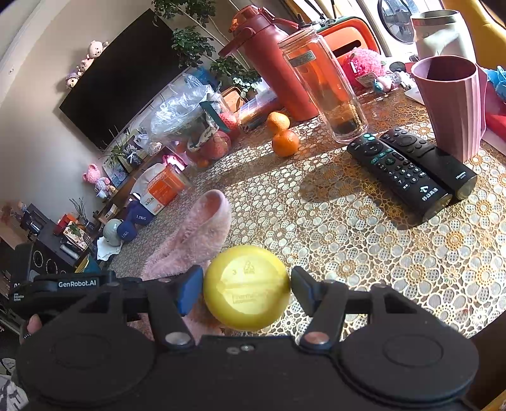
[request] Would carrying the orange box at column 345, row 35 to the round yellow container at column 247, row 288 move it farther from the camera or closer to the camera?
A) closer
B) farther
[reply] A)
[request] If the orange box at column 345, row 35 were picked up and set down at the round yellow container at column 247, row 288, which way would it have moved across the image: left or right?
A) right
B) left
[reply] B)
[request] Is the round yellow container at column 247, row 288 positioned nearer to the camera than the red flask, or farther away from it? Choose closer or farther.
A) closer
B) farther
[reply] A)
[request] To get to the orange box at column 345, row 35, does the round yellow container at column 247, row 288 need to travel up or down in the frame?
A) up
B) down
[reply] A)
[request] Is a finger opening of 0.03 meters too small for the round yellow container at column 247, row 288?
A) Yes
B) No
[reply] A)
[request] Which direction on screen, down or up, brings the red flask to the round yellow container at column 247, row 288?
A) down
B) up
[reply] A)
